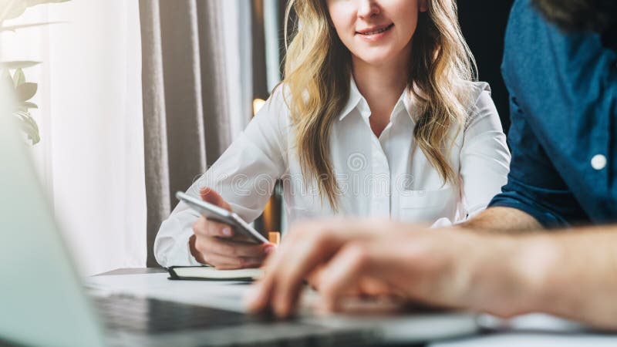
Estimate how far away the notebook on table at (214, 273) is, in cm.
74.9
